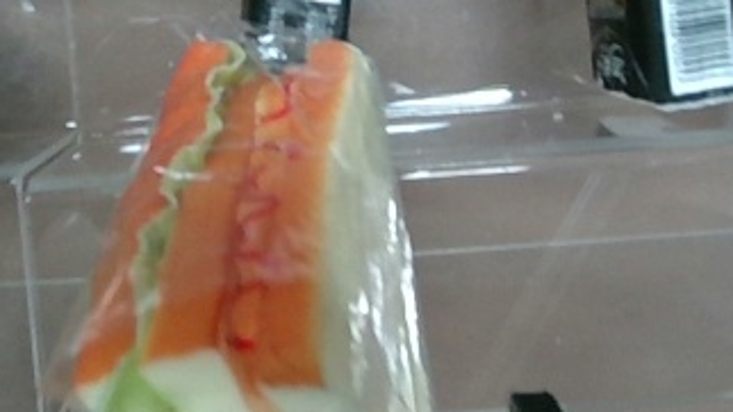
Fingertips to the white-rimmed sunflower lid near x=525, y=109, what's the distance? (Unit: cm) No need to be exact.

This photo doesn't show any white-rimmed sunflower lid.

From the wrist camera view, how far is the sandwich near x=253, y=306 from the fingertips? (Unit: cm) No need to be exact.

The fingertips are 2 cm from the sandwich near x=253, y=306.

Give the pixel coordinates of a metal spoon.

This photo doesn't show any metal spoon.

